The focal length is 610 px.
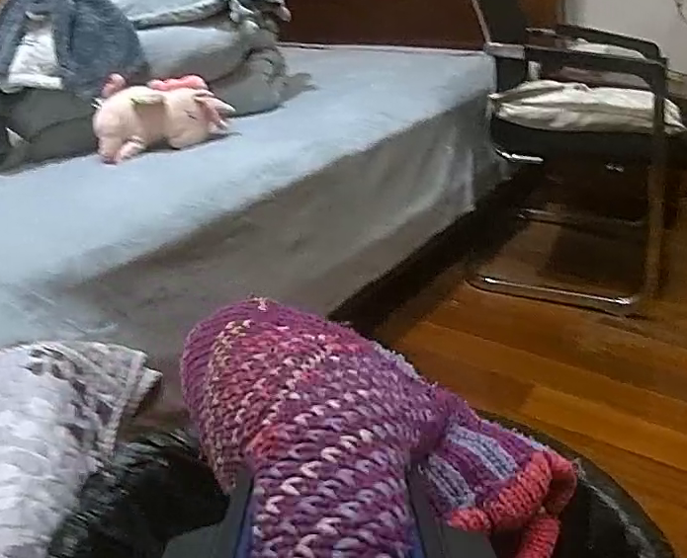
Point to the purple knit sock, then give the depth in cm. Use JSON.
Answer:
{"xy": [315, 460], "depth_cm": 10.9}

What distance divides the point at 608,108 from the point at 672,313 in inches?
21.53

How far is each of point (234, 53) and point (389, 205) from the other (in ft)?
1.813

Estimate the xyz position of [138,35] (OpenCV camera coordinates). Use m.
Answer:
(-0.506, -0.624, 1.380)

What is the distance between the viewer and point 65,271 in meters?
0.782

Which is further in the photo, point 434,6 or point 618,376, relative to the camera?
point 434,6

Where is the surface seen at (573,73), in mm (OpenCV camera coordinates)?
(655, -598, 1581)

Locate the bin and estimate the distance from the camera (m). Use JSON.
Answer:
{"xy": [118, 490], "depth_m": 0.322}

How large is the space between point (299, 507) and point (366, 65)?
2029mm

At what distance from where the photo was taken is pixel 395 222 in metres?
1.362

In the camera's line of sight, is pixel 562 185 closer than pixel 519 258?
No

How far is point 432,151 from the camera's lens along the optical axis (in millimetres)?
1462

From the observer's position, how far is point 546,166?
197.4 centimetres

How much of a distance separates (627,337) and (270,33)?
1243 millimetres

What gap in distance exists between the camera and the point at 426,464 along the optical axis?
12.4 cm

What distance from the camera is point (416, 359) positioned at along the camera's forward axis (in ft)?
4.283

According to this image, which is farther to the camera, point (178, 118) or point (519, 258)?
point (519, 258)

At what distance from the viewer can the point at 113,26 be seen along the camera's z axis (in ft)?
4.432

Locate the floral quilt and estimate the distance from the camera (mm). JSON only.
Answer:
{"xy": [39, 421], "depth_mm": 431}

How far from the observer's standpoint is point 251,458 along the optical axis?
11.3cm
